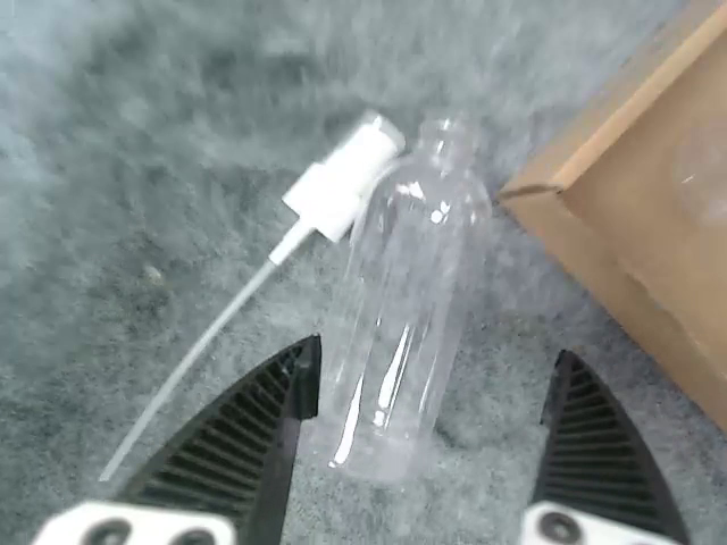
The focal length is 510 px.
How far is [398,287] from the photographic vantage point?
0.611 ft

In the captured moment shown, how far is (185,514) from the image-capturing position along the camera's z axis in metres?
0.075

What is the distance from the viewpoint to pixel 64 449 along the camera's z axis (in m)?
0.189

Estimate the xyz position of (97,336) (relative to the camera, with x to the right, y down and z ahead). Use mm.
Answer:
(-100, 23, 186)

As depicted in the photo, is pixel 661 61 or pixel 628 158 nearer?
pixel 661 61

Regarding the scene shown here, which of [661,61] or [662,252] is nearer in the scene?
[661,61]

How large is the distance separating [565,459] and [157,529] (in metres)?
0.068

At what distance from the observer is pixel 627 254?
18.6cm

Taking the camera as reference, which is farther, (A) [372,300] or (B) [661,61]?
(A) [372,300]

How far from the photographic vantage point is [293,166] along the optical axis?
0.603 ft

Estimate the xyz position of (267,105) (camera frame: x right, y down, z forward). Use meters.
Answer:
(-0.038, -0.060, 0.183)

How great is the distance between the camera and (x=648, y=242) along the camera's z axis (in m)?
0.186

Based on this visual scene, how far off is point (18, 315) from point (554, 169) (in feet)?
0.618

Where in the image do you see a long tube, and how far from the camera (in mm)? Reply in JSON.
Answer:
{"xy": [336, 187], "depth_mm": 173}

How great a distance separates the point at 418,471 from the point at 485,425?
30 mm

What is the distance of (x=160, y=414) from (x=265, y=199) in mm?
88

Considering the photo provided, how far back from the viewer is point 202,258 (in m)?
0.185

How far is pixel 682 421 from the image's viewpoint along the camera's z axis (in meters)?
0.190
